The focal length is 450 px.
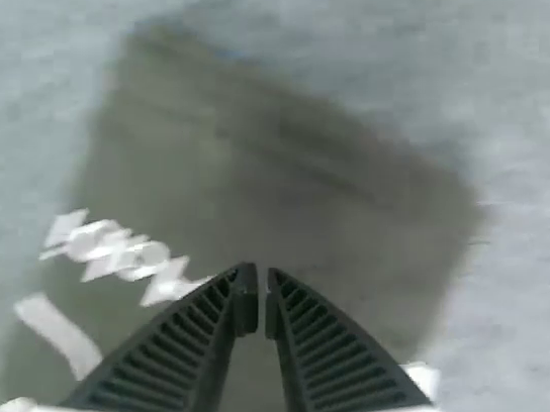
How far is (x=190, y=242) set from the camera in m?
0.20

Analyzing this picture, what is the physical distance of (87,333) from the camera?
202 millimetres

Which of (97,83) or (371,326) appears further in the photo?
(371,326)

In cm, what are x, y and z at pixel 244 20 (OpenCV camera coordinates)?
(-1.3, -7.9, 19.4)

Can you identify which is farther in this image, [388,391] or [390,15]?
[390,15]

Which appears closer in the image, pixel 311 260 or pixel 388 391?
pixel 388 391

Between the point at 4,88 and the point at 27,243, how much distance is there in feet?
0.21

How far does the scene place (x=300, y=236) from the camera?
21.0 centimetres

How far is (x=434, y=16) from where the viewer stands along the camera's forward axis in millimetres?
205

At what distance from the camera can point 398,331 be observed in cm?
22.5

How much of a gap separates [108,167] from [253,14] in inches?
3.49

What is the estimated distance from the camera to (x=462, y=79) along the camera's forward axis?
0.21 m

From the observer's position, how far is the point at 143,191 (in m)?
0.20

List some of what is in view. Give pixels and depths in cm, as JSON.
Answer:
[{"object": "black shirt", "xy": [290, 163], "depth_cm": 20.4}]

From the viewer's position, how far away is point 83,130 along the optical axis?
0.19 metres

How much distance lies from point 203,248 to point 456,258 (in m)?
0.12

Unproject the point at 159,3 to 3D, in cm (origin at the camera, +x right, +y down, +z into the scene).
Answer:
(-4.7, -8.2, 18.7)

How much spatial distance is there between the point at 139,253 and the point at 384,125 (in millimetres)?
124
